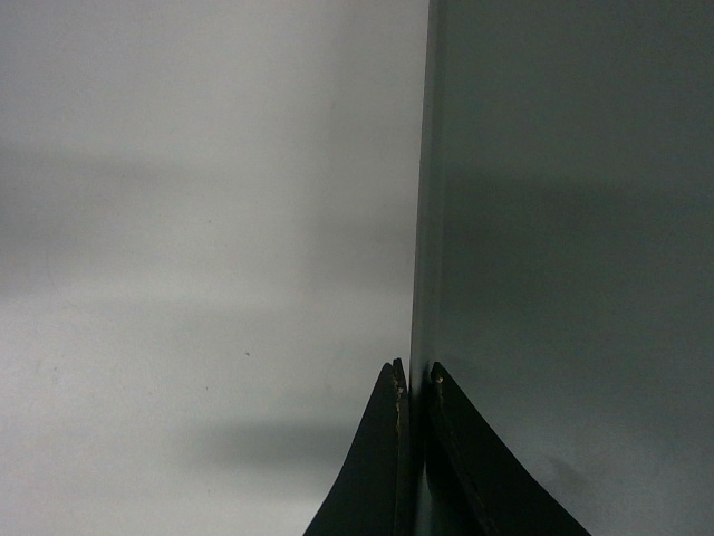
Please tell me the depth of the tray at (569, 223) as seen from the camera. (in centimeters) 11.5 cm
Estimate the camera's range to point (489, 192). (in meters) 0.118 m
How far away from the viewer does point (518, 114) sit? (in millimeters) 120 mm
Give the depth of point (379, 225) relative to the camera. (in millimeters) 182 mm
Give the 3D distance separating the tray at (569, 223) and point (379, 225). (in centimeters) 8.1 cm
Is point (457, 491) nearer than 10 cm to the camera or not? yes
